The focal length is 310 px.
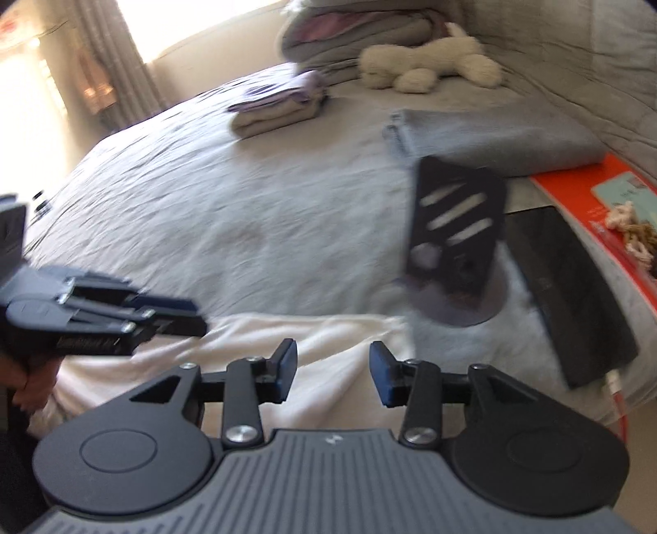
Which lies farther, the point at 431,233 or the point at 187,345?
the point at 187,345

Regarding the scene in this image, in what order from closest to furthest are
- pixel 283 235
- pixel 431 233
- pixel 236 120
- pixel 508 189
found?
pixel 508 189
pixel 431 233
pixel 283 235
pixel 236 120

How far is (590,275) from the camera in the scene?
182 mm

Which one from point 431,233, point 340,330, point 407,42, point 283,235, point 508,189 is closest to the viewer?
point 508,189

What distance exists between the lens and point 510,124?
0.311m

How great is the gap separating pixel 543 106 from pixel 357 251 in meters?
0.375

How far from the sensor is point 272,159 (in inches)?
18.23

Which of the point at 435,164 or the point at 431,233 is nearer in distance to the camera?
the point at 435,164

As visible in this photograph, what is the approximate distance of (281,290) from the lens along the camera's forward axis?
26.1 centimetres

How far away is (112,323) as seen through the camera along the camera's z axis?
14.5cm

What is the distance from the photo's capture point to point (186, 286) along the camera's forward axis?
0.296m

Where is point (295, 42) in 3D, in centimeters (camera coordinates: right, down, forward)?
(-10.0, -62.4, 65.1)

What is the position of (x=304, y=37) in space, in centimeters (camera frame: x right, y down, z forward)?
(-7.4, -63.0, 64.0)

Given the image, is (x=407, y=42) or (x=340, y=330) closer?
(x=340, y=330)

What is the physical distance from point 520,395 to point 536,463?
2.7 cm

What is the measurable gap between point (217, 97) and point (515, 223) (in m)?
1.333

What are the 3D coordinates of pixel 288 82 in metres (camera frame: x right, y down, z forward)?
(-0.086, -0.379, 0.521)

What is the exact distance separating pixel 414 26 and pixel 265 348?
2.850ft

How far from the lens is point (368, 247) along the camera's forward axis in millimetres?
271

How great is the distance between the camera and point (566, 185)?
255mm

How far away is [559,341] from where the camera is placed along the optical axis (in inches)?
6.42

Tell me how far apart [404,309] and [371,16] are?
2.644 ft

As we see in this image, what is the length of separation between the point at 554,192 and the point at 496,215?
192mm
